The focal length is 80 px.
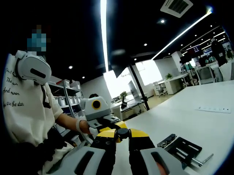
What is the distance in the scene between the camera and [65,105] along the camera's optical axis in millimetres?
1551

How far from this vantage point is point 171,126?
32.6 cm

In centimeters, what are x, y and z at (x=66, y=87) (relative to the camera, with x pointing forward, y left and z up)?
(204.2, 173.2, 17.6)

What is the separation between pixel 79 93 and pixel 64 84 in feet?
6.196

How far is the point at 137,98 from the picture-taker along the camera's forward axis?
926 mm

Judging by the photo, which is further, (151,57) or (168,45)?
(151,57)

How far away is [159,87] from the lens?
4339 millimetres

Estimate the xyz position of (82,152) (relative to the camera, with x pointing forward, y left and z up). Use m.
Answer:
(0.044, 0.032, -0.049)

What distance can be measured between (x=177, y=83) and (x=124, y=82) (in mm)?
3238

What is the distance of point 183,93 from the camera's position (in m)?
0.698

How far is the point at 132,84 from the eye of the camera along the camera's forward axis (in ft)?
2.859

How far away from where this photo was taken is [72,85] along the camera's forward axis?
113.27 inches

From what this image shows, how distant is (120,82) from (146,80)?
1.853 m

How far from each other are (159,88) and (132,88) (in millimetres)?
4040

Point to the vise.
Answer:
[183,147]

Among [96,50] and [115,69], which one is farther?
[96,50]

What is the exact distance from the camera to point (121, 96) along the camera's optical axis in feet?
11.683

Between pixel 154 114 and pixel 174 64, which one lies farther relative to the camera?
pixel 174 64
